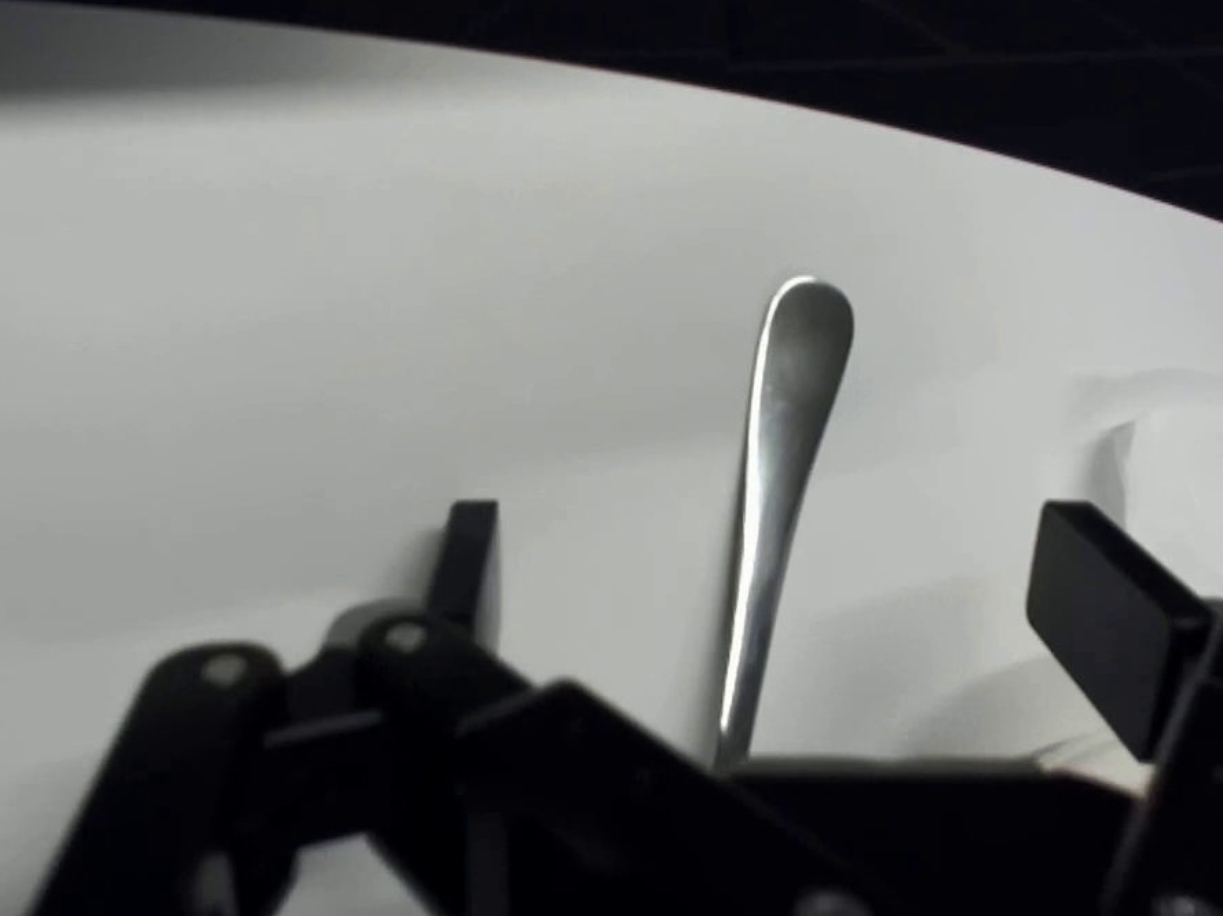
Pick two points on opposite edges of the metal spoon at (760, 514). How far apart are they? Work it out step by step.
Real size ≈ 7.6 cm
Opposite edges: (722, 667), (820, 281)
Size in the image = √((820 - 722)² + (667 - 281)²) = 398 px
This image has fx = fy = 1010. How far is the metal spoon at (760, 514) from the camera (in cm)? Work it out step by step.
Depth = focal length × real size / size in the image = 1010 × 7.6 / 398 = 19.3 cm
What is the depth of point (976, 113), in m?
1.23
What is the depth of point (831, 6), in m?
1.18
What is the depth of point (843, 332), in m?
0.20
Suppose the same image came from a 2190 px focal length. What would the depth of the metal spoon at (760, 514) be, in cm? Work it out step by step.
Depth = focal length × real size / size in the image = 2190 × 7.6 / 398 = 41.8 cm
